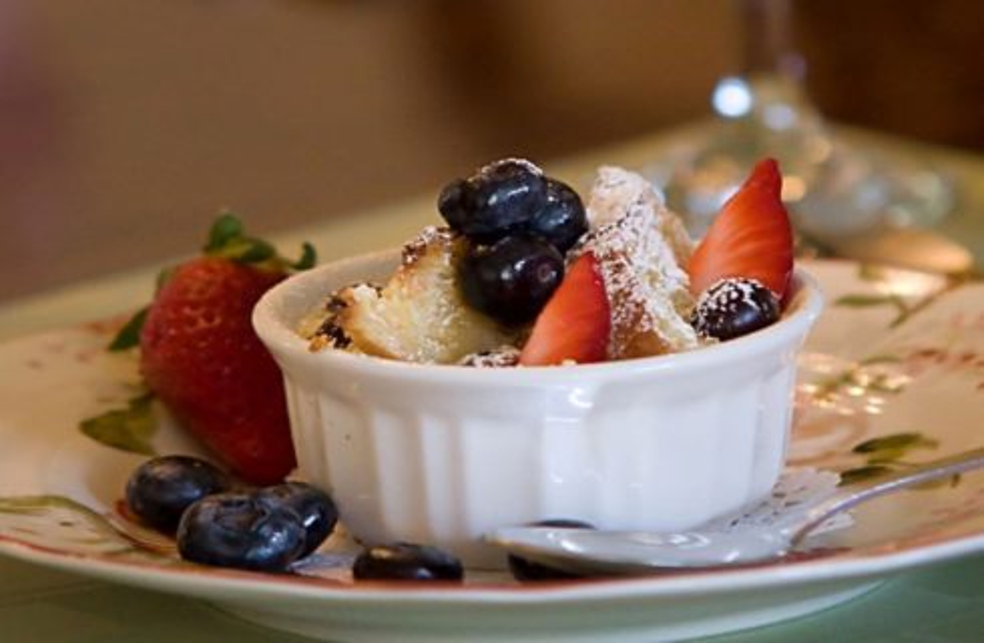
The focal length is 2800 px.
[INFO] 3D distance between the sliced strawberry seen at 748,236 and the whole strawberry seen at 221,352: 10.6 cm
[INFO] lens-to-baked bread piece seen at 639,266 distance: 44.7 cm
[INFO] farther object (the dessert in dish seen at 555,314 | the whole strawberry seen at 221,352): The whole strawberry
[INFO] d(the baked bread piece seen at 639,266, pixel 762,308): 2.1 cm
